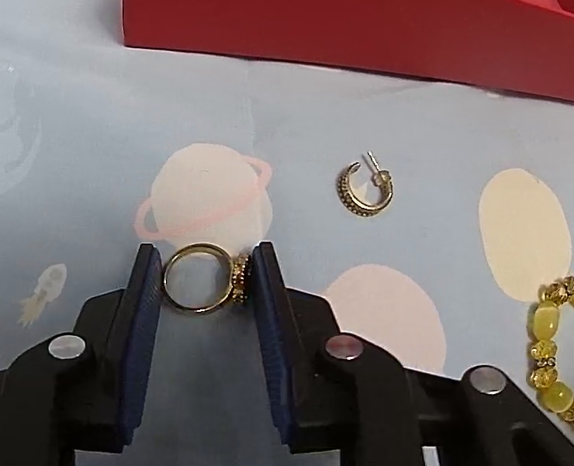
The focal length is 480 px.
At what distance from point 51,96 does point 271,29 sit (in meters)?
0.074

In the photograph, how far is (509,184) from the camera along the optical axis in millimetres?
174

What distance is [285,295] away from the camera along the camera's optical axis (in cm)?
10.3

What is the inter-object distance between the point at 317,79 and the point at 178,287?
8.6 cm

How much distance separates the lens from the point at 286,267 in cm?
13.7

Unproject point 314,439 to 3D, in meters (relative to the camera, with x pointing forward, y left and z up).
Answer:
(0.076, -0.006, -0.035)

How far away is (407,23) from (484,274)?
88 millimetres

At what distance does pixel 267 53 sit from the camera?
0.501 feet

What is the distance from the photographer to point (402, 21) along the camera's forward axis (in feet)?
0.463

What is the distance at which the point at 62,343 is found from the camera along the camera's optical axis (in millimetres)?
75

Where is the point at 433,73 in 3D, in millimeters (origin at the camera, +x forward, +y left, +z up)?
(171, -58, 58)

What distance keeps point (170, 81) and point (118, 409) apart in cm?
10.9

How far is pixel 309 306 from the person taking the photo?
10.1cm

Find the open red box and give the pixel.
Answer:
[359,17]

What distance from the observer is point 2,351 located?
0.359 feet

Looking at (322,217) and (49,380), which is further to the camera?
(322,217)

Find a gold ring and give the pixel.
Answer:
(233,278)

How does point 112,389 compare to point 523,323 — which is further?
point 523,323

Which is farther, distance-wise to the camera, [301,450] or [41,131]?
[41,131]
